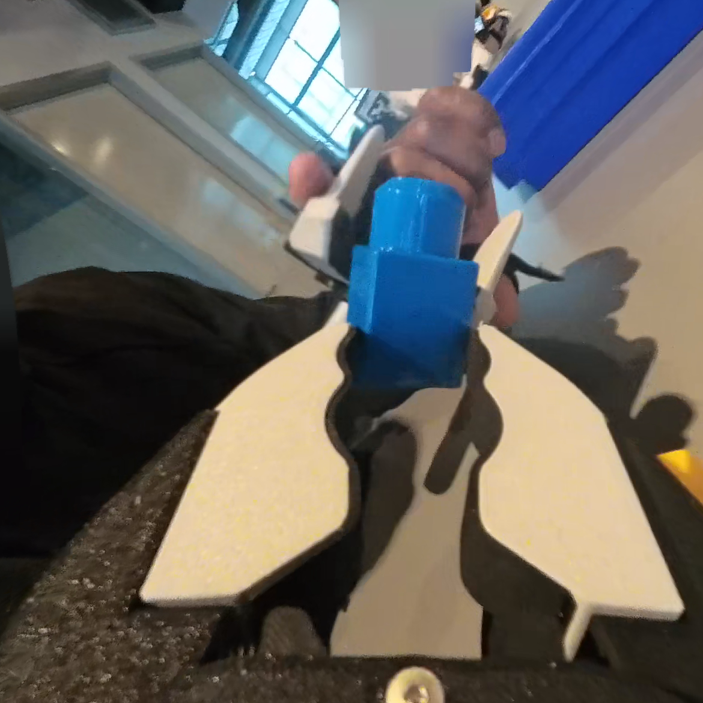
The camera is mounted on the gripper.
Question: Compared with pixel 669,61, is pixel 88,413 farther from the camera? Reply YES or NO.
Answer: NO.

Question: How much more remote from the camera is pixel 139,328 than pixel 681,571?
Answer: Approximately 0.361 meters.

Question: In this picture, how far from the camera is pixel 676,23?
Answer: Approximately 0.408 meters.

